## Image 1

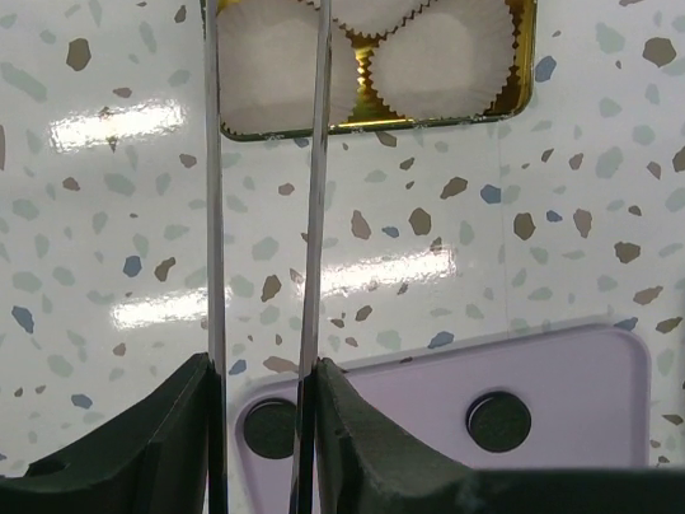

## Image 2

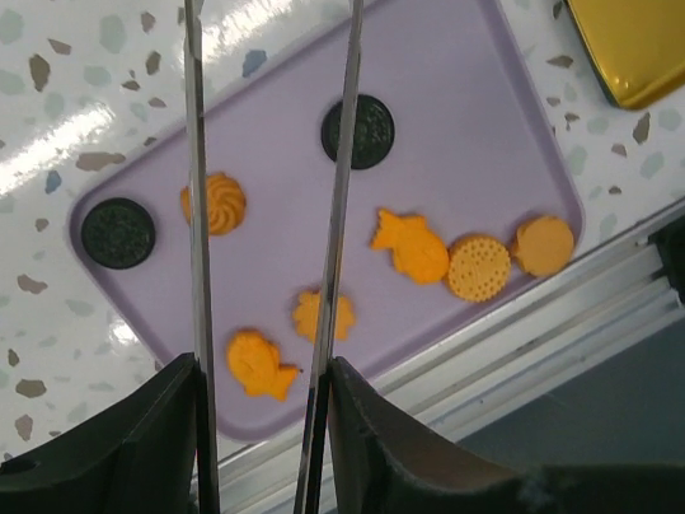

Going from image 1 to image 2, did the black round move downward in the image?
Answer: No
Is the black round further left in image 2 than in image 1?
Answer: Yes
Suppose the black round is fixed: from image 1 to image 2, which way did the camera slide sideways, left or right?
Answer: Right
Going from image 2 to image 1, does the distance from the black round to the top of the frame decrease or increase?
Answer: Increase
